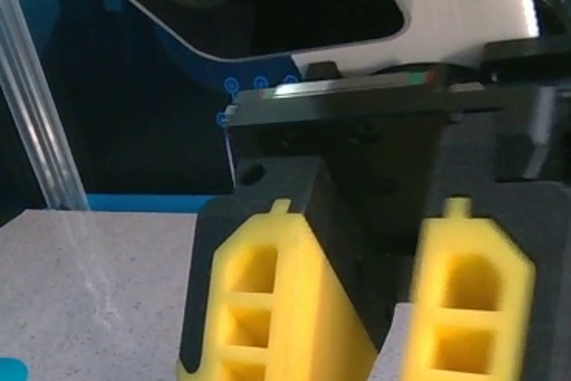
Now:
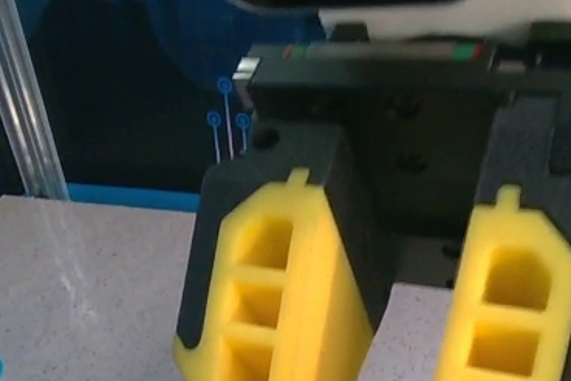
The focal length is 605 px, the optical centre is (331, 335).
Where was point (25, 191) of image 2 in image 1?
[47, 204]
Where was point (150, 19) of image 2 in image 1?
[155, 26]
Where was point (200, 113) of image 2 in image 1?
[209, 117]
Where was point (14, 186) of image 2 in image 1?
[36, 200]
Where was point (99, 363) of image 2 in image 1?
[120, 363]
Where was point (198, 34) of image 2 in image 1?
hidden
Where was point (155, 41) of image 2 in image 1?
[161, 47]
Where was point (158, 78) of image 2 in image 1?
[167, 83]
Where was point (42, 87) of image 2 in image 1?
[57, 102]
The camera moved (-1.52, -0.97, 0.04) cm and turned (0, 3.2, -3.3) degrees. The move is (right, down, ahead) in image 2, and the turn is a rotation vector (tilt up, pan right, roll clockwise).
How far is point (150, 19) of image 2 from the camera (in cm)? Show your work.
Match in image 1: (155, 26)
Lens distortion: small
Corrected for the turn = (155, 26) rotated by (0, -3.2, 3.3) degrees = (136, 10)
Parallax in x = 136 - 150 = -14 px
Pixels from centre = 136 - 331 = -195 px
Depth = (focal length * move right - pixels from centre * move ahead) / parallax = (605 * (-1.52) - (-195) * 0.04) / (-14) = (-919.6 - (-7.8)) / (-14) = -911.8 / (-14) = 65.1 cm
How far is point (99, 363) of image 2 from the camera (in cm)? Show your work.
Match in image 1: (120, 363)
Lens distortion: small
Corrected for the turn = (120, 363) rotated by (0, -3.2, 3.3) degrees = (80, 350)
Parallax in x = 80 - 99 = -19 px
Pixels from centre = 80 - 331 = -251 px
Depth = (focal length * move right - pixels from centre * move ahead) / parallax = (605 * (-1.52) - (-251) * 0.04) / (-19) = (-919.6 - (-10.04)) / (-19) = -909.56 / (-19) = 47.9 cm
